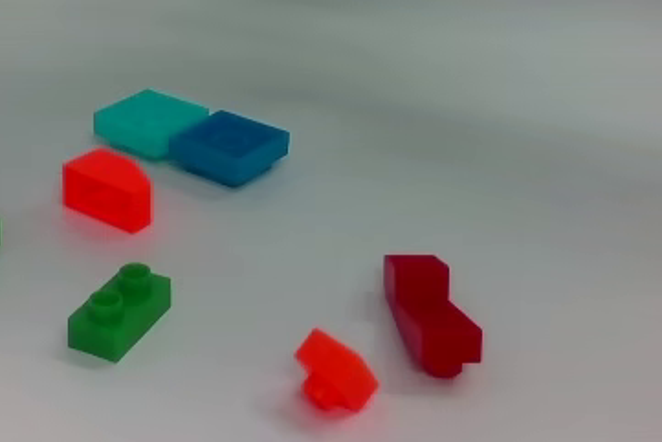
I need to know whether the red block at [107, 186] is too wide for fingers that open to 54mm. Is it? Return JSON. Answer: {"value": false}
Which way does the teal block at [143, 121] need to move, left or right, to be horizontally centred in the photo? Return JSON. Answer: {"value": "right"}
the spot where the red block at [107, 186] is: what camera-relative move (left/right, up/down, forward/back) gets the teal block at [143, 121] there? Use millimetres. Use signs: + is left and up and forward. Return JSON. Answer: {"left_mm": 10, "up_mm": -20, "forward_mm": -50}
